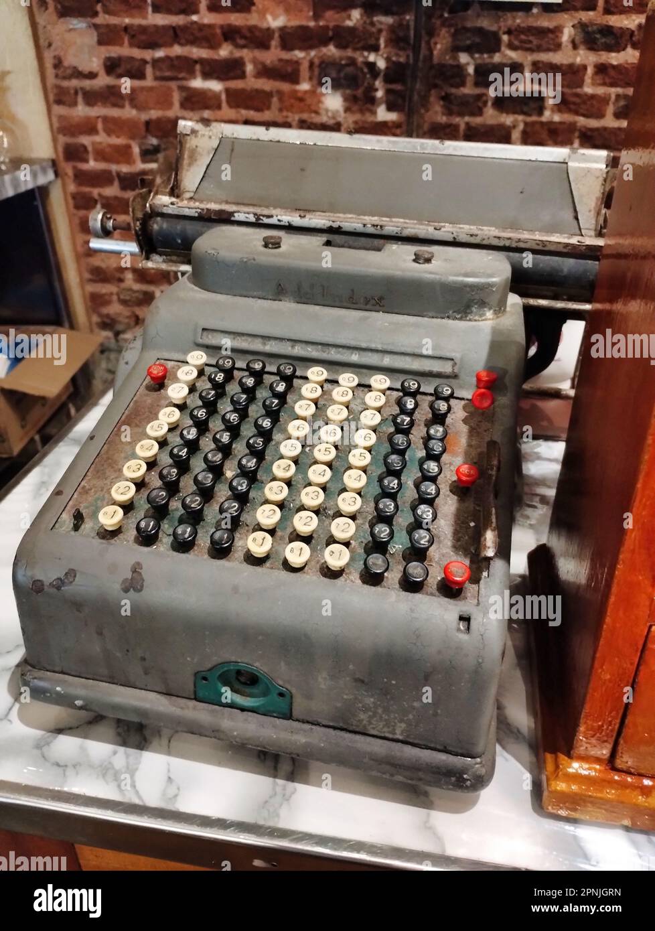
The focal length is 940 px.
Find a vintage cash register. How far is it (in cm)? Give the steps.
Location: (303, 461)
Endpoints: (242, 740), (368, 140)
Size in pixels = √((368 - 242)² + (740 - 140)²) = 613 px
Real size ≈ 37.4 cm
Distance from the camera = focal length × real size / size in pixels = 940 × 37.4 / 613 = 57.4 cm
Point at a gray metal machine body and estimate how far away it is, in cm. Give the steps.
Location: (265, 616)
Endpoints: (228, 737), (382, 248)
Size in pixels = √((382 - 228)² + (737 - 248)²) = 513 px
Real size ≈ 29.7 cm
Distance from the camera = focal length × real size / size in pixels = 940 × 29.7 / 513 = 54.4 cm
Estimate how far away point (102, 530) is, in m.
0.557
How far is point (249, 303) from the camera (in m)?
0.673
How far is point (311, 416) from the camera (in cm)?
62.0
